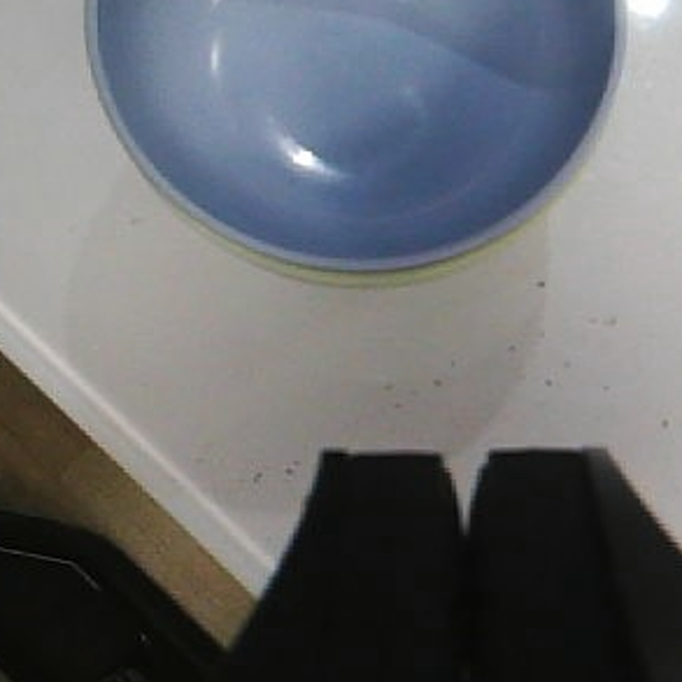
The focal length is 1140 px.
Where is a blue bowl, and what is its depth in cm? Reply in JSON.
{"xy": [354, 24], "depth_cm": 34.3}
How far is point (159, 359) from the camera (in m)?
0.331
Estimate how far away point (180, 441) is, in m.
0.323
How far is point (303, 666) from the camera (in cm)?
8.1
